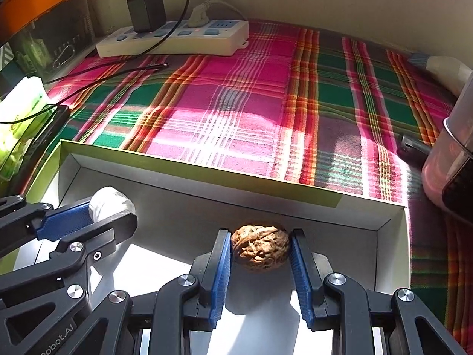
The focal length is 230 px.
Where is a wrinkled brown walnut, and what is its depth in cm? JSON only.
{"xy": [260, 251], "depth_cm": 10.4}
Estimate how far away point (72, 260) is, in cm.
7.2
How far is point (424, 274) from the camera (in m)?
0.115
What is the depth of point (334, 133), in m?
0.180
